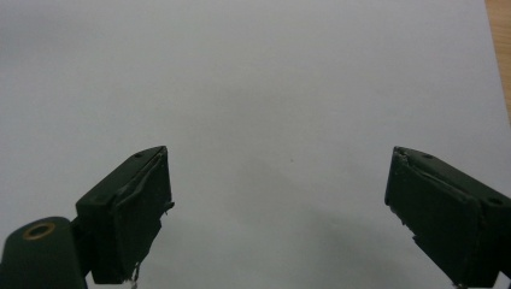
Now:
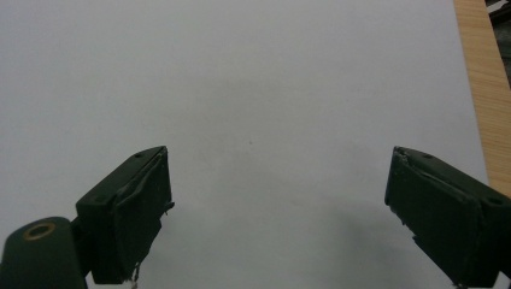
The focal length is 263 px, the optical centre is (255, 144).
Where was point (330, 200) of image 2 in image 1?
[368, 220]
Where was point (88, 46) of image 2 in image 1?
[137, 58]
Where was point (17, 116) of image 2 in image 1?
[74, 121]
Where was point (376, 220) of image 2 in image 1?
[413, 243]
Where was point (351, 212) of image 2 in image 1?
[388, 233]
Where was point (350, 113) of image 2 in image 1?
[386, 136]
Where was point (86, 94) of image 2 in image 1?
[135, 103]
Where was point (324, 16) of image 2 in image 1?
[361, 39]
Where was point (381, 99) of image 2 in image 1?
[417, 123]
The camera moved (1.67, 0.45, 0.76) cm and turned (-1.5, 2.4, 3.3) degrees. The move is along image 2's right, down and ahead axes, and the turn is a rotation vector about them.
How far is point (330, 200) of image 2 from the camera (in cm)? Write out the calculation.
Match in image 1: (368, 220)
Lens distortion: small
With the camera's turn undone = (368, 220) rotated by (1.5, -2.4, -3.3) degrees = (358, 205)
Shift in x = 358 − 330 = 28 px
Pixels from centre = 358 − 255 = 103 px
Depth = (focal length × move right − pixels from centre × move ahead) / shift = (263 × 1.67 − 103 × 0.76) / 28 = (439.21 − 78.28) / 28 = 360.93 / 28 = 12.9 cm
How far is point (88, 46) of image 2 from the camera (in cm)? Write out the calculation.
Match in image 1: (137, 58)
Lens distortion: small
With the camera's turn undone = (137, 58) rotated by (1.5, -2.4, -3.3) degrees = (117, 56)
Shift in x = 117 − 88 = 29 px
Pixels from centre = 117 − 255 = -138 px
Depth = (focal length × move right − pixels from centre × move ahead) / shift = (263 × 1.67 − (-138) × 0.76) / 29 = (439.21 − (-104.88)) / 29 = 544.09 / 29 = 18.8 cm
